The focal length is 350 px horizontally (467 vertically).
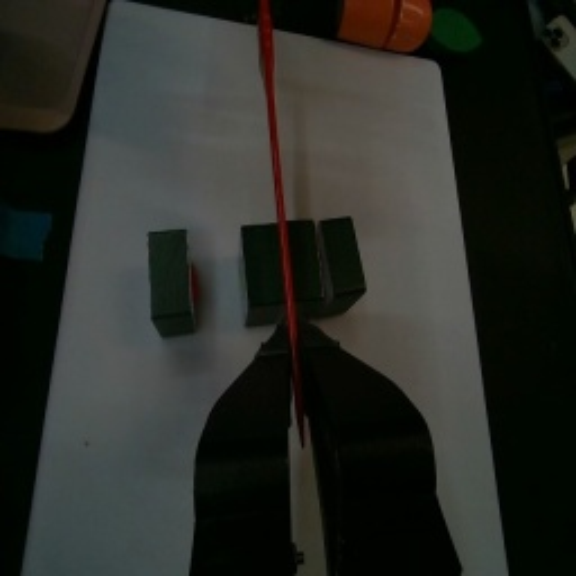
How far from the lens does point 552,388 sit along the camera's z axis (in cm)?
21.8

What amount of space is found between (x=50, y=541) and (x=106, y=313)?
3.37 inches

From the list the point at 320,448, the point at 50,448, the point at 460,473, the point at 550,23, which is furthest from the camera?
the point at 550,23

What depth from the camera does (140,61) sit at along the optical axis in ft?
0.782

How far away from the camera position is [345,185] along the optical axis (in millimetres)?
234

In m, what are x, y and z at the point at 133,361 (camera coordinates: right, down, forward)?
(-0.085, 0.030, 0.189)

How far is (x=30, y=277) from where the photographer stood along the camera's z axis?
19.5cm

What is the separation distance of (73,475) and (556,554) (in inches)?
10.31

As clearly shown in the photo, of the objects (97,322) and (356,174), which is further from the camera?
(356,174)

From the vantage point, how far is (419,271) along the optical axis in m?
0.226

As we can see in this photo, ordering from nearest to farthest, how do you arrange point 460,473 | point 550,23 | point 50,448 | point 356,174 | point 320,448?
point 320,448 < point 50,448 < point 460,473 < point 356,174 < point 550,23

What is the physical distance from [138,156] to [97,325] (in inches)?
3.32

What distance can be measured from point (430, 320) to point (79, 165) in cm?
23.3

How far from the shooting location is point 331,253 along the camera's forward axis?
17.9cm

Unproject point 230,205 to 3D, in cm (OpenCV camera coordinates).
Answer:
(-3.7, -3.9, 21.9)

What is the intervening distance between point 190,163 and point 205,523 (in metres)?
0.187

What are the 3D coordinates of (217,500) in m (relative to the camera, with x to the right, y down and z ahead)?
(-0.015, 0.032, 0.070)

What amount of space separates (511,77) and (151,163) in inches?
11.35

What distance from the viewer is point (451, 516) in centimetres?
19.0

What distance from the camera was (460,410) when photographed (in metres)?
0.206

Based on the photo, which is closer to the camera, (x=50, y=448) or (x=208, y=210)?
(x=50, y=448)

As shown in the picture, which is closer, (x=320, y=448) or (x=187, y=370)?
(x=320, y=448)

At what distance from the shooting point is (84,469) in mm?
173
